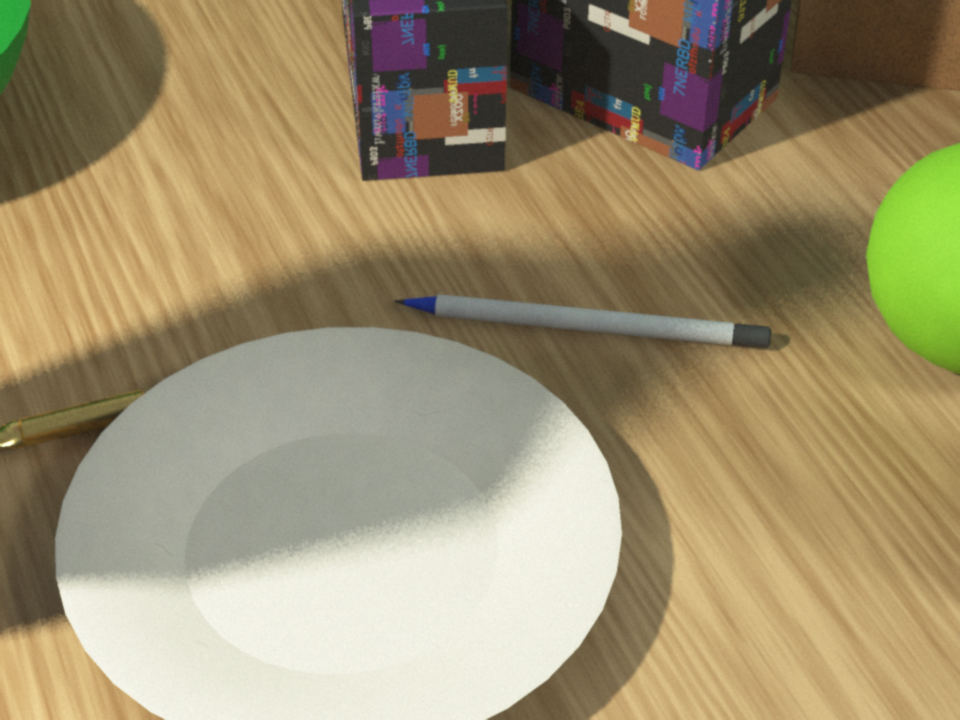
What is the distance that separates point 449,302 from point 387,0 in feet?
0.38

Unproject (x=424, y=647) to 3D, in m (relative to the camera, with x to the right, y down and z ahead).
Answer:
(-0.017, 0.087, 0.531)

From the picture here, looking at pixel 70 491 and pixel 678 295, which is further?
pixel 678 295

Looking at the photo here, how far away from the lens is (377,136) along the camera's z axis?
0.69 metres

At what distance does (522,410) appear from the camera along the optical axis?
588 mm

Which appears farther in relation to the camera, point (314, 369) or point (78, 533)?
point (314, 369)

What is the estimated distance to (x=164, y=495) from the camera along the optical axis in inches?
22.36

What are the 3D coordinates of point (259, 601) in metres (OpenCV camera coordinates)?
(-0.068, 0.075, 0.543)

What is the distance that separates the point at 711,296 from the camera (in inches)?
25.68

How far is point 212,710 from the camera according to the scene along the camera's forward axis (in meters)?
0.50

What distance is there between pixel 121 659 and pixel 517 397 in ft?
0.53

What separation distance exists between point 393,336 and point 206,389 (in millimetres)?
67

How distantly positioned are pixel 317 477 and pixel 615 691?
4.92 inches

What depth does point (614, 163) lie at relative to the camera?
710 mm

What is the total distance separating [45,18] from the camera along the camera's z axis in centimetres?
78.5

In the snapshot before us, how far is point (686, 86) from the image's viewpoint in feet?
2.25

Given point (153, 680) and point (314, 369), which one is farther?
point (314, 369)
